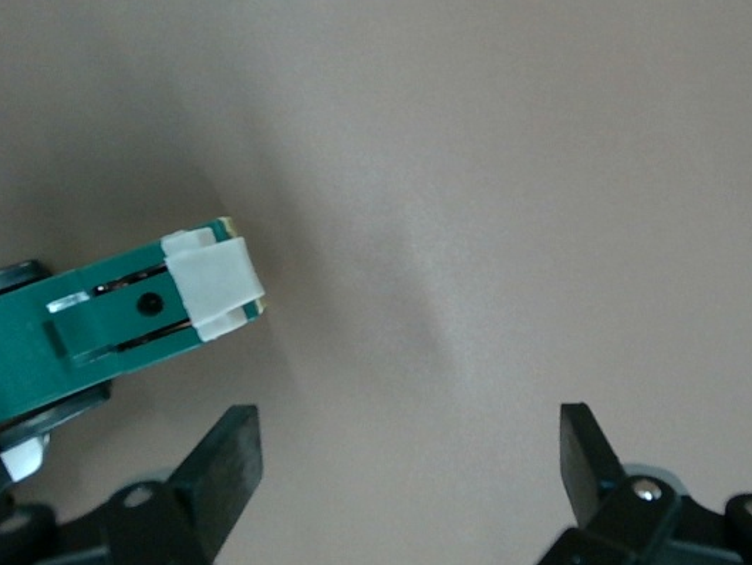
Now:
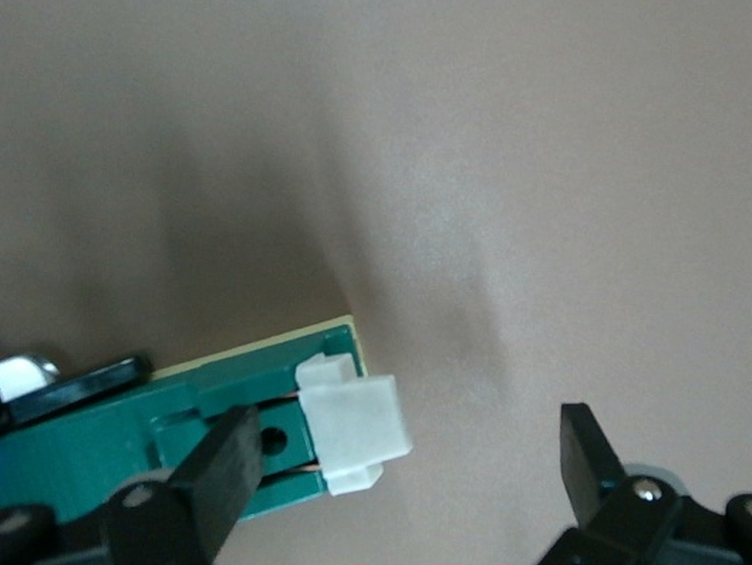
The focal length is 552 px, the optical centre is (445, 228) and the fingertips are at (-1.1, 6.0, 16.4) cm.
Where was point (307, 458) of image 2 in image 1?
[182, 316]
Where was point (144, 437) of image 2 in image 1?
[41, 317]
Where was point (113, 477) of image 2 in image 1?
[18, 354]
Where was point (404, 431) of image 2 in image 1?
[255, 279]
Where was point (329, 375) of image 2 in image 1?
[188, 242]
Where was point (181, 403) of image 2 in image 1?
[71, 286]
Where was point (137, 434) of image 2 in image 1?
[35, 316]
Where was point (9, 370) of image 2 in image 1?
out of view
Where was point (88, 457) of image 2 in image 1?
out of view
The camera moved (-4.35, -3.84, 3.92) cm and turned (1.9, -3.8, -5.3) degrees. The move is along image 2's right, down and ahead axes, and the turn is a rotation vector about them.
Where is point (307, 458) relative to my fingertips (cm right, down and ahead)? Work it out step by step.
Same point in image 1: (182, 316)
Lens distortion: small
Without the rotation = (182, 316) rotated by (-1.9, 3.8, 5.3) degrees = (217, 310)
Disparity in y = 310 − 458 = -148 px
Pixels from centre = 310 − 228 = 82 px
Depth = (focal length × move down − pixels from centre × move ahead) ÷ disparity = (552 × (-3.84) − 82 × 3.92) ÷ (-148) = (-2119.68 − 321.44) ÷ (-148) = -2441.12 ÷ (-148) = 16.5 cm
Right of the camera = (x − centre x) × depth ÷ focal length = (307 − 445) × 16.5 ÷ 552 = -4.1 cm
Down from the camera = (y − centre y) × depth ÷ focal length = (458 − 228) × 16.5 ÷ 552 = 6.9 cm
Offset = (right, down, depth) − fingertips = (-4.1, 6.9, 16.5) − (-1.1, 6.0, 16.4) = (-3.0, 0.9, 0.1) cm
Would the fingertips close on that exact spot? maybe
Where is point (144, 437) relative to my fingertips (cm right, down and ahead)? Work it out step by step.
Same point in image 1: (41, 317)
Lens distortion: small
Without the rotation = (41, 317) rotated by (-1.9, 3.8, 5.3) degrees = (86, 297)
Disparity in y = 297 − 437 = -140 px
Pixels from centre = 297 − 228 = 69 px
Depth = (focal length × move down − pixels from centre × move ahead) ÷ disparity = (552 × (-3.84) − 69 × 3.92) ÷ (-140) = (-2119.68 − 270.48) ÷ (-140) = -2390.16 ÷ (-140) = 17.1 cm
Right of the camera ≈ -9.5 cm
Down from the camera ≈ 6.6 cm
Offset = (right, down, depth) − fingertips = (-9.5, 6.6, 17.1) − (-1.1, 6.0, 16.4) = (-8.4, 0.6, 0.7) cm
Would the fingertips close on that exact spot? no
